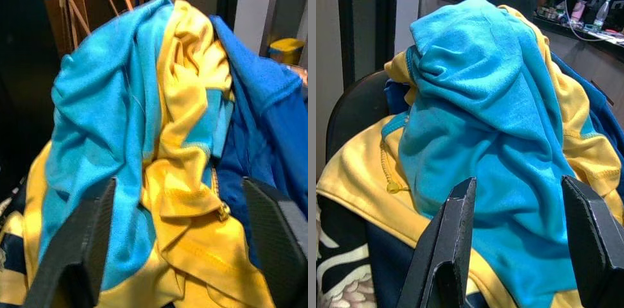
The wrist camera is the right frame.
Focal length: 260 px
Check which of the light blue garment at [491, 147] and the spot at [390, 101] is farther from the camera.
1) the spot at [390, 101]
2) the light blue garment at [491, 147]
1) the spot at [390, 101]
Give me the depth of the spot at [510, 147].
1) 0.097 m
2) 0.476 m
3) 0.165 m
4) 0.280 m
3) 0.165 m
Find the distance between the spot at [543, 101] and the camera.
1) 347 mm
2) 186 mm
2) 186 mm
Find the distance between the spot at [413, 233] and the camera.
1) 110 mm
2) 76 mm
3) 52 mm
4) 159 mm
4) 159 mm
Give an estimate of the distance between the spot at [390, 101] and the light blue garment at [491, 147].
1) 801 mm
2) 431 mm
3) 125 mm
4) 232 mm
3) 125 mm
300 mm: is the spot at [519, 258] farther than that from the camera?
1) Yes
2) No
2) No
